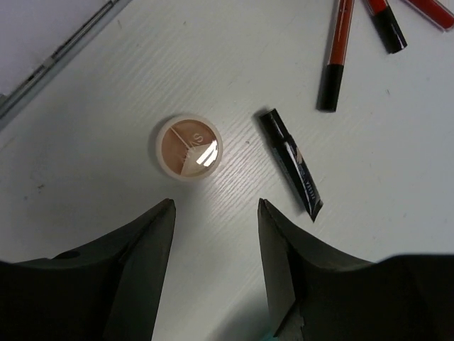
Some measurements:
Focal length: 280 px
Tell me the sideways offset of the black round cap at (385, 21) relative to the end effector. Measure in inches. Right by 5.6 inches
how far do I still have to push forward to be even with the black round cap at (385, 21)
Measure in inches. 6.8 inches
